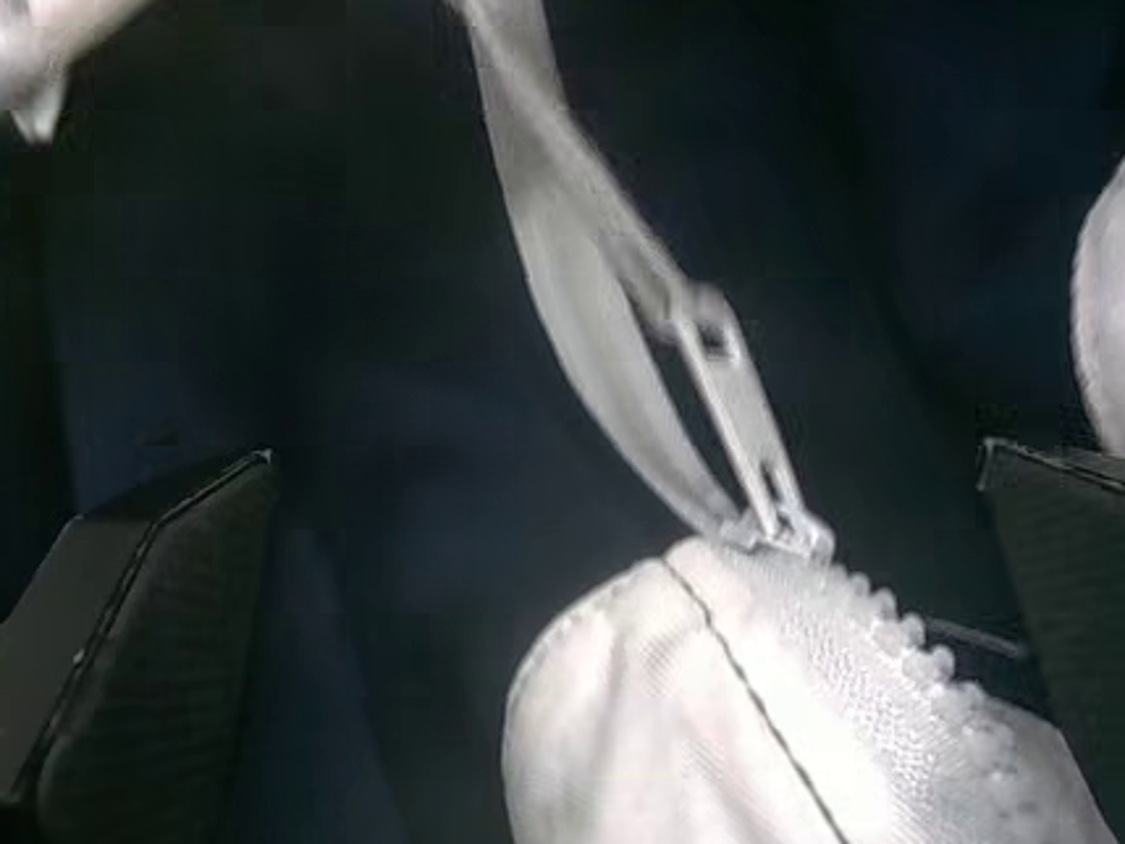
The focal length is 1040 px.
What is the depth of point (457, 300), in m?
0.113
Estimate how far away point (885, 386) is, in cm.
10.6
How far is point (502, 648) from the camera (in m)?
0.098
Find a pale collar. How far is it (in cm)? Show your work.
Location: (725, 824)
Edges: (507, 786), (1086, 786)
Span in pixels = 1086 - 507 = 579 px
True span ≈ 4.7 cm
Depth = focal length * true span / span in pixels = 1040 * 4.7 / 579 = 8.4 cm
